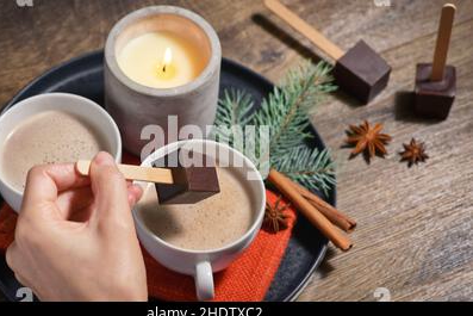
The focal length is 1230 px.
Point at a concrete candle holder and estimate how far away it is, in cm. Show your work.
Position in the image: (161, 100)
Opposite edges: (137, 154), (181, 8)
Span in the image = sqrt((181 - 137)**2 + (154 - 8)**2) = 152 px
Physical span ~ 11.4 cm
Depth = focal length * physical span / span in the image = 1230 * 11.4 / 152 = 92.2 cm
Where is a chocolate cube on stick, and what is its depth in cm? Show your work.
Position in the image: (437, 74)
Opposite edges: (430, 117), (448, 4)
Span in the image = sqrt((448 - 430)**2 + (117 - 4)**2) = 114 px
Physical span ~ 9.4 cm
Depth = focal length * physical span / span in the image = 1230 * 9.4 / 114 = 101.4 cm
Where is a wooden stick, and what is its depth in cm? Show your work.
Position in the image: (134, 172)
Opposite edges: (75, 166), (172, 177)
Span in the image = sqrt((172 - 75)**2 + (177 - 166)**2) = 98 px
Physical span ~ 6.7 cm
Depth = focal length * physical span / span in the image = 1230 * 6.7 / 98 = 84.1 cm
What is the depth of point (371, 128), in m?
1.010
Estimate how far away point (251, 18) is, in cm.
106.7
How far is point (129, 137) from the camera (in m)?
0.945
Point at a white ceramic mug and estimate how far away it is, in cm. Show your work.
Position in the image: (209, 256)
Opposite edges: (198, 298), (226, 146)
Span in the image = sqrt((226 - 198)**2 + (298 - 146)**2) = 155 px
Physical span ~ 11.0 cm
Depth = focal length * physical span / span in the image = 1230 * 11.0 / 155 = 87.3 cm
